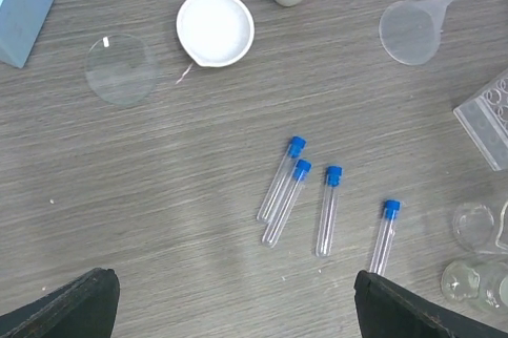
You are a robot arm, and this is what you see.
Q1. Compared with the blue-capped test tube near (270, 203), is the blue divided bin near (4, 8) on the right or the left in the picture?
A1. left

Q2. When the blue divided bin near (4, 8) is moved to the shallow white dish near (215, 22), does it go right or left in the photo?
A2. right

Q3. In the image, to move the blue-capped test tube to the blue divided bin near (4, 8), is the direction down or up?
A3. up

Q4. If the blue-capped test tube were slid to the shallow white dish near (215, 22), which way would it move in the image, down or up?
A4. up

